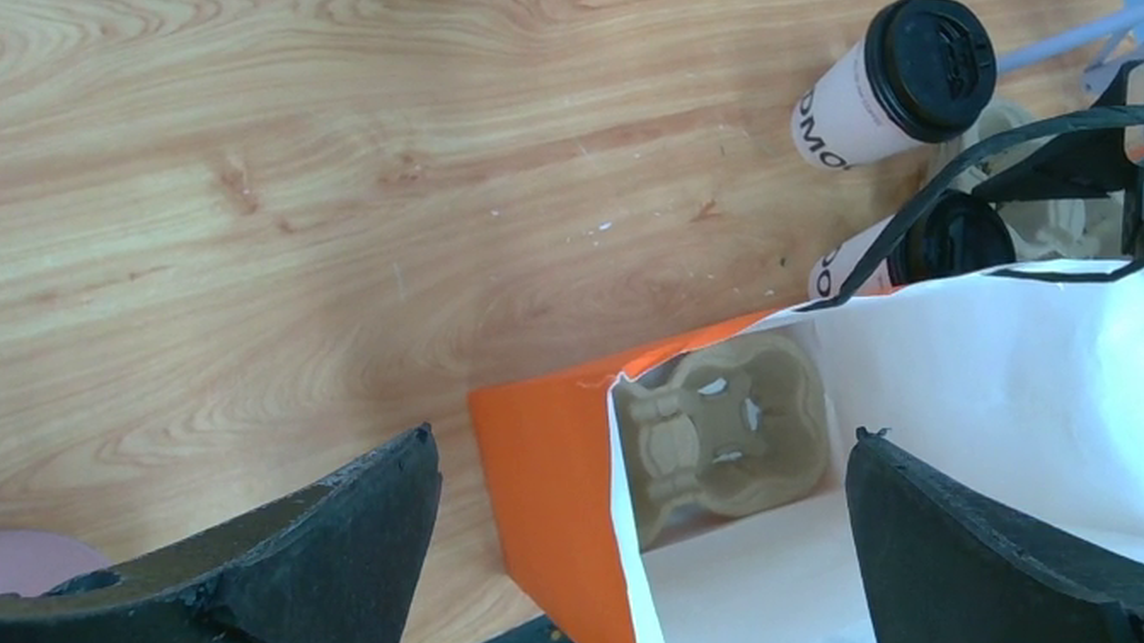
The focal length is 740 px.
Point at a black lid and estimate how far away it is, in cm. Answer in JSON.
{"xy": [930, 45], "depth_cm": 43.6}
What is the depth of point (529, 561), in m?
0.350
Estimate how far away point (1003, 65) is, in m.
0.546
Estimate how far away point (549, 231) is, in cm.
46.0
